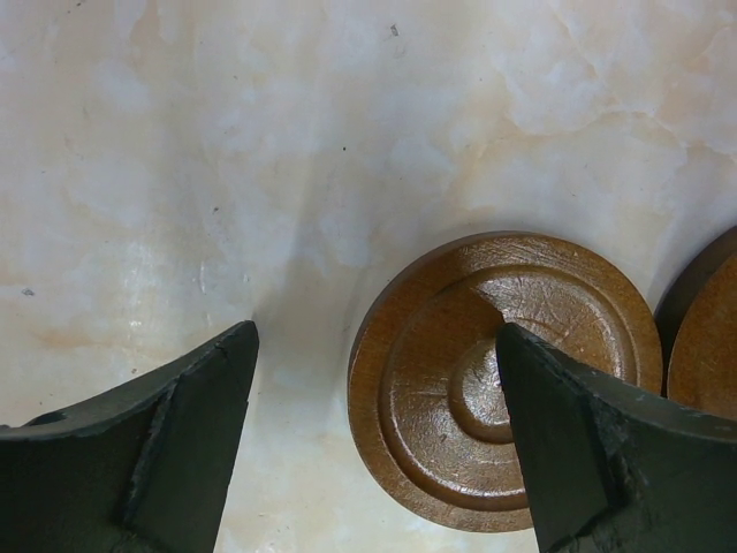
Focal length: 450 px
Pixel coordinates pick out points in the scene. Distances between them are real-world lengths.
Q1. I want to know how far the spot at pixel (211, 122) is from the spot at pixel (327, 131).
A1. 0.036 m

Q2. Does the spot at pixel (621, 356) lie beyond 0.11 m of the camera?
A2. yes

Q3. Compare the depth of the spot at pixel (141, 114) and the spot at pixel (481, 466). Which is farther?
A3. the spot at pixel (481, 466)

